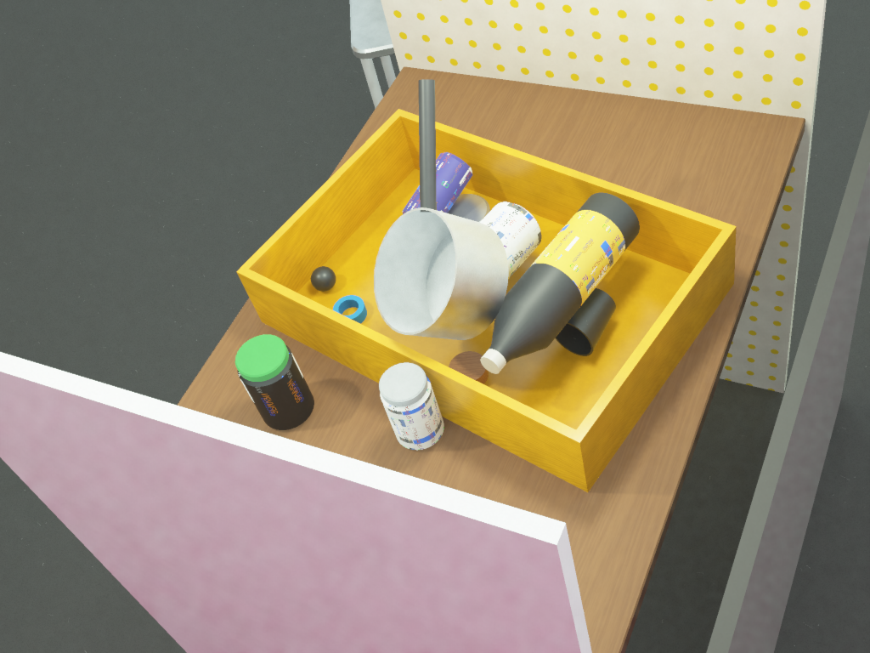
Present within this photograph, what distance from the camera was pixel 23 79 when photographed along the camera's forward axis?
12.036ft

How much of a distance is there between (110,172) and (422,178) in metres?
2.113

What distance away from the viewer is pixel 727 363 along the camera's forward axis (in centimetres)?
230.5

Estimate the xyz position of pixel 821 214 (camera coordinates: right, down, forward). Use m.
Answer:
(0.949, -0.274, 2.598)

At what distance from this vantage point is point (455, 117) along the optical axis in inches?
74.38

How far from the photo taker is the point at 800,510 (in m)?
1.752

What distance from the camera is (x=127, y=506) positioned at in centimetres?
124.5

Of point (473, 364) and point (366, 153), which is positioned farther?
point (366, 153)

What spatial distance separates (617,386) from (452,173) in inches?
19.23

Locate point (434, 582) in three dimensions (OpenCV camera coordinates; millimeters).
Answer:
(0, 242, 1004)

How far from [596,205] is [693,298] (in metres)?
0.191

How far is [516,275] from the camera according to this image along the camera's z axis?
5.328ft

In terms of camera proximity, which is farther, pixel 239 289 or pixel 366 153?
pixel 239 289

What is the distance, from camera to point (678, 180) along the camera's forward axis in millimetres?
1687

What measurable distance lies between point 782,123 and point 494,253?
24.85 inches

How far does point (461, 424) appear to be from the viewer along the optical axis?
57.76 inches

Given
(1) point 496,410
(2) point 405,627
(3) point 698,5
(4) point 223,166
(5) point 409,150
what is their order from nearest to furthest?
(2) point 405,627
(1) point 496,410
(3) point 698,5
(5) point 409,150
(4) point 223,166

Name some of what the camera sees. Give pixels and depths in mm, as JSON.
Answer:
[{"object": "jar", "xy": [411, 405], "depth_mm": 1382}, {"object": "pot", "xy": [430, 258], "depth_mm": 1518}]
